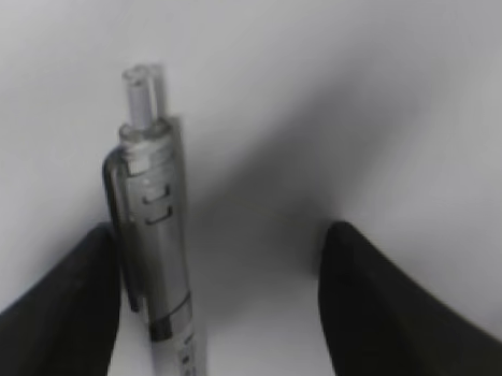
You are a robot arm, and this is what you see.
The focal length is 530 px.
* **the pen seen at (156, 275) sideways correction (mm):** 14 left
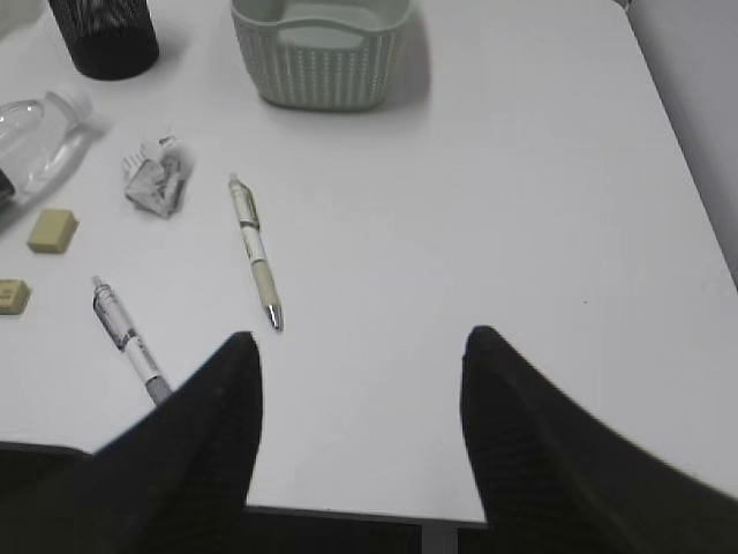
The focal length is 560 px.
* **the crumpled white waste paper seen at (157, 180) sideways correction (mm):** 148 left
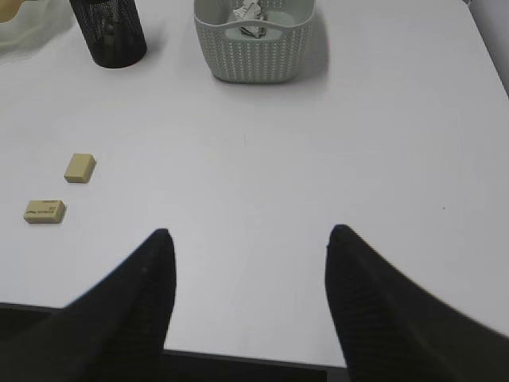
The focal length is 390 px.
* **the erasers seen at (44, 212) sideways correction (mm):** 199 left
